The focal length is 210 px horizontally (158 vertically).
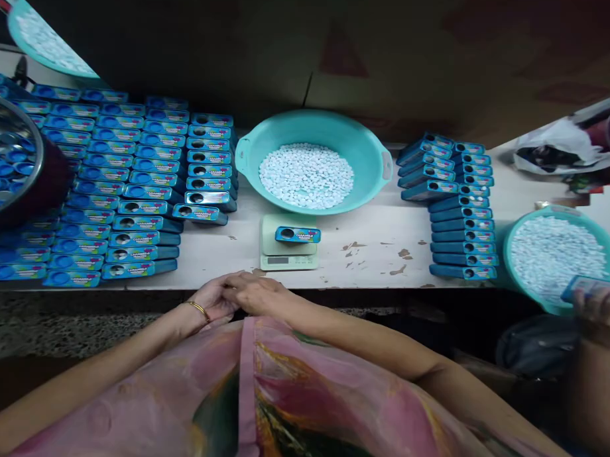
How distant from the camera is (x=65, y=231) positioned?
369 mm

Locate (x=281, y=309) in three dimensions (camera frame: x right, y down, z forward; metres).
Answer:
(-0.031, 0.146, 0.284)

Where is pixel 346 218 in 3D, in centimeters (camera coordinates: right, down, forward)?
(10.8, -3.6, 54.9)

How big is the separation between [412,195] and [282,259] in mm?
409

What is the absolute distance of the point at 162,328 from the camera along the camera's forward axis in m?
0.274

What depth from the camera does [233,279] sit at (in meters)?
0.313

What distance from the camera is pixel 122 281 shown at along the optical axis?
0.447 metres

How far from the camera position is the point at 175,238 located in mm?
454

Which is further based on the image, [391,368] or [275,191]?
[275,191]

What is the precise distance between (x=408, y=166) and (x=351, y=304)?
112.7 cm

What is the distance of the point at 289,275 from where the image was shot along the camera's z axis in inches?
20.32

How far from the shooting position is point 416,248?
578mm

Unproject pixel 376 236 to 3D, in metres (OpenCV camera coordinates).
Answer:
(0.189, 0.028, 0.564)

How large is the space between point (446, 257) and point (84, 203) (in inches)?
31.51

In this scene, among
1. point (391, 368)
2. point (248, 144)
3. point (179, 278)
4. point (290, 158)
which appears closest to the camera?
point (391, 368)

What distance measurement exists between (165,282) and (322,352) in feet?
1.441

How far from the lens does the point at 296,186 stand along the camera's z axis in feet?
1.731

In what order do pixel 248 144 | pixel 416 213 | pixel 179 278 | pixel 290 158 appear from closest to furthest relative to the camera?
pixel 248 144, pixel 179 278, pixel 290 158, pixel 416 213

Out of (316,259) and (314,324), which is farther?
(316,259)

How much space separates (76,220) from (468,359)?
108.9cm

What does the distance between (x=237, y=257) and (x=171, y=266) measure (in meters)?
0.138

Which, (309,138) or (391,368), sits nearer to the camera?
(391,368)

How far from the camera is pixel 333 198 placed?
1.776ft
